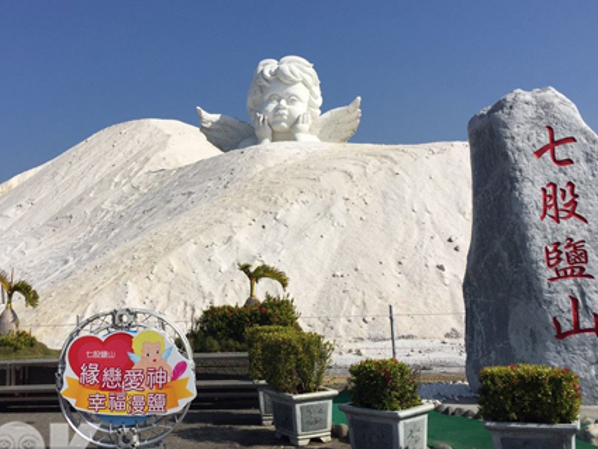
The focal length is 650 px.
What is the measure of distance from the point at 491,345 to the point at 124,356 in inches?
214

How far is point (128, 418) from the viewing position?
6.89m

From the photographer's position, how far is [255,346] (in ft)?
30.6

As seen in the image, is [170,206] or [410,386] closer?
[410,386]

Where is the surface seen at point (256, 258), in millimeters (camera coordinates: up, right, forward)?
(-1186, -1492, 22971)

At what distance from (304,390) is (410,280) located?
14461 millimetres

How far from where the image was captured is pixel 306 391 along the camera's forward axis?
8.09m

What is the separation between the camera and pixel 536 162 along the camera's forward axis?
31.6ft

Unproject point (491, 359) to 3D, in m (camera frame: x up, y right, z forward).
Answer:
(-1.95, 2.78, 9.67)

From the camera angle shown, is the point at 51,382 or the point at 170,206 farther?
the point at 170,206

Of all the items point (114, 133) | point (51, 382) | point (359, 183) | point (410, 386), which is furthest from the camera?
point (114, 133)

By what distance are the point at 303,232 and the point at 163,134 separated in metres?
32.1

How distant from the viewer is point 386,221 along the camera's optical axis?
2521 cm

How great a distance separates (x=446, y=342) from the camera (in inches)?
742

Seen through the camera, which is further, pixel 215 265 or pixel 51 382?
pixel 215 265

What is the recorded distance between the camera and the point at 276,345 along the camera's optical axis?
8137 millimetres

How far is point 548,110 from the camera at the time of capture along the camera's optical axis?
32.2ft

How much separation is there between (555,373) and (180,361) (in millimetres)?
3761

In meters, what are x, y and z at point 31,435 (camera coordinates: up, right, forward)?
(-2.73, -3.46, 8.31)

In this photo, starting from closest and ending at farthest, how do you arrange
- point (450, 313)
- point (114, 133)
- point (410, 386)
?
point (410, 386) → point (450, 313) → point (114, 133)

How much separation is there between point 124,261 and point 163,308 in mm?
3767

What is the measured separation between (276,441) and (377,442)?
176 centimetres

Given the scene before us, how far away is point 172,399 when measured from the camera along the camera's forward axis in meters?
6.97
